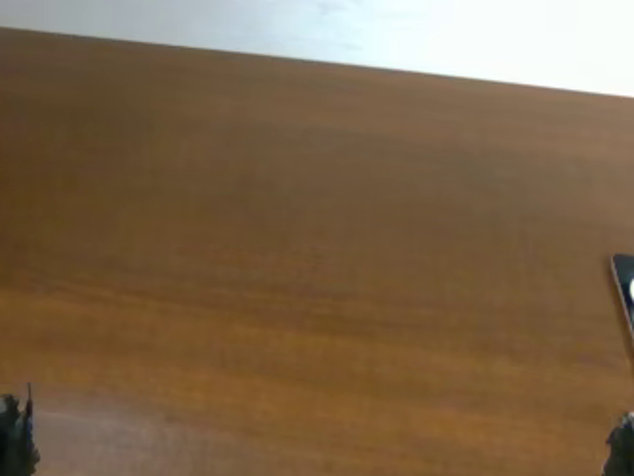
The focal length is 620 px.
(1) Find the depth of pixel x=306, y=119. Answer in m. Answer in JSON.
Solution: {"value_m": 0.679}
(2) Estimate the true distance between pixel x=260, y=136 and pixel x=306, y=119. Answer in m. Answer in JSON.
Solution: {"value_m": 0.060}
(3) Let me check the distance from pixel x=491, y=295 to pixel x=205, y=302. Answer in m. Answer in JSON.
Solution: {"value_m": 0.231}
(4) Guess how far pixel x=491, y=295 is from the lens. Answer in m. Answer in JSON.
Solution: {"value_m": 0.506}
